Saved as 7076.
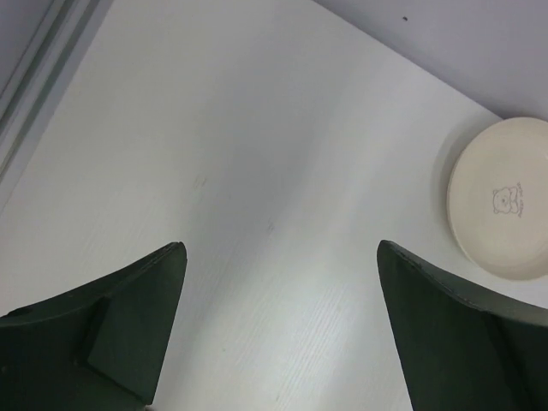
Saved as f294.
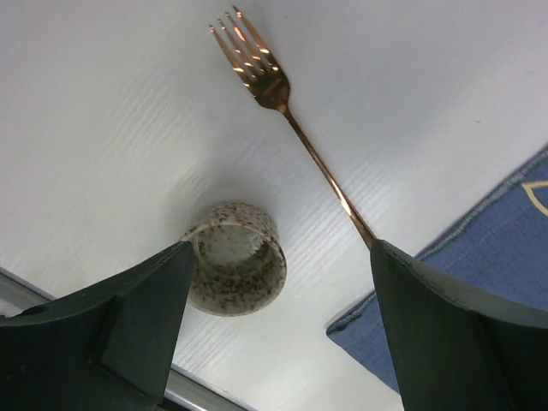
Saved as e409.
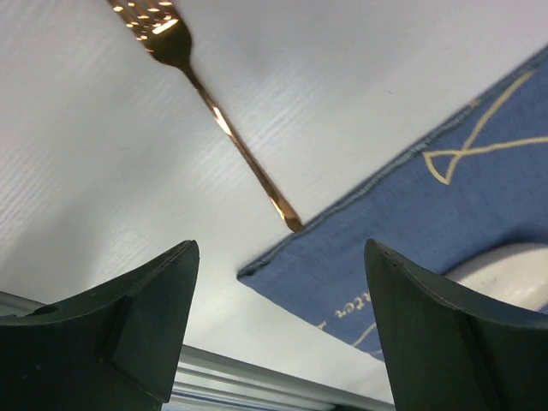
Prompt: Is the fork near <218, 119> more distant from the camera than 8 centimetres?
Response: Yep

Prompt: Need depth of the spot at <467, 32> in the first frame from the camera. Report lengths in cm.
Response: 31.7 centimetres

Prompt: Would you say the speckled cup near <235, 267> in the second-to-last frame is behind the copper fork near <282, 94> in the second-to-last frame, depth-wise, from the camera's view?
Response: Yep

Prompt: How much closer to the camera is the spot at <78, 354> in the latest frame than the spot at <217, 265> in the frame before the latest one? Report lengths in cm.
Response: 18.2 centimetres

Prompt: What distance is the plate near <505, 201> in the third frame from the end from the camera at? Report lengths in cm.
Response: 41.5 centimetres

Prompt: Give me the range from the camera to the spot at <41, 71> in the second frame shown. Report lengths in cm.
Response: 19.5 centimetres

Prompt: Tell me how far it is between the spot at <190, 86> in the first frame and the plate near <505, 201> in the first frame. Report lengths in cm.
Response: 40.3 centimetres

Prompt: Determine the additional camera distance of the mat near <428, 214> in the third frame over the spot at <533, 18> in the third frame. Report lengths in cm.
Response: 9.7 centimetres

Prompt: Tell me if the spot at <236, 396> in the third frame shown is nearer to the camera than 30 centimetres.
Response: Nope

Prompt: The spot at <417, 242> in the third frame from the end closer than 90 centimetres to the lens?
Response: Yep

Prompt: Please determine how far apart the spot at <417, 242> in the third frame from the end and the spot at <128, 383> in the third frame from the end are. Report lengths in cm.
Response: 37.1 centimetres

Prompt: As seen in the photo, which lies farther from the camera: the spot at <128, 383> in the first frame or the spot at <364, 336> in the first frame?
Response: The spot at <364, 336> in the first frame

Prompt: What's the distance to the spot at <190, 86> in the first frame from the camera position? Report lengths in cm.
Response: 35.8 centimetres

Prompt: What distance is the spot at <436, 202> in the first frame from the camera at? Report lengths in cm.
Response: 40.2 centimetres

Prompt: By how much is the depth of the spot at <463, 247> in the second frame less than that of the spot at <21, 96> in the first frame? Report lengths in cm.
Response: 8.9 centimetres

